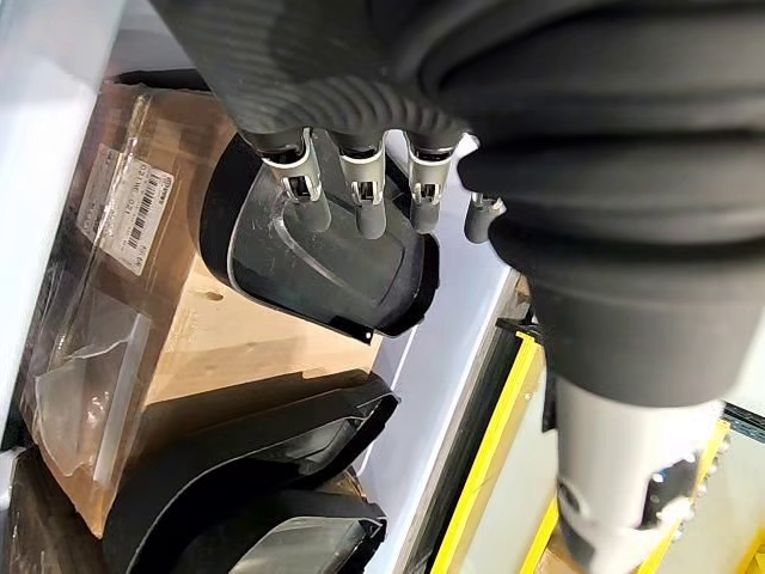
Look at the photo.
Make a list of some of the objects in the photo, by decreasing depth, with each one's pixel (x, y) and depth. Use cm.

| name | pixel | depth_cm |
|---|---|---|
| black plastic part | [428, 288] | 46.1 |
| clear plastic bag | [84, 366] | 27.9 |
| brown cardboard box | [141, 348] | 26.2 |
| black plastic part | [424, 217] | 17.5 |

